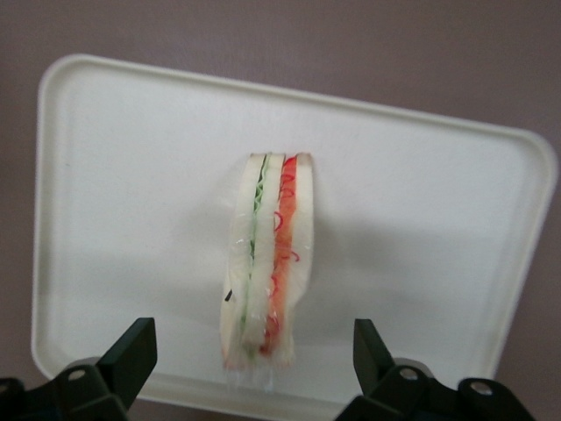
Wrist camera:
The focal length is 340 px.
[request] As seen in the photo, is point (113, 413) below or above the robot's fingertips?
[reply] Below
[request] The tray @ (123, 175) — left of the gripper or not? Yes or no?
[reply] Yes
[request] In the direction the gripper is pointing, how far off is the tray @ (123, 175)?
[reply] Approx. 5in
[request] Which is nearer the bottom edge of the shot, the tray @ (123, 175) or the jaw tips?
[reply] The jaw tips
